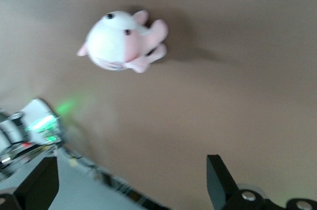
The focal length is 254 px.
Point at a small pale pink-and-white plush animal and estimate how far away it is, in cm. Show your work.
Pixel: (124, 41)
Endpoints: (120, 70), (125, 12)
Size in pixels = √((125 - 120)² + (70 - 12)²) = 58 px
Actual size ≈ 10.7 cm
Distance = focal length × actual size / size in pixels = 254 × 10.7 / 58 = 46.9 cm
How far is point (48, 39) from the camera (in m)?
0.849
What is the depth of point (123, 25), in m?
0.452
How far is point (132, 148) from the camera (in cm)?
83.9
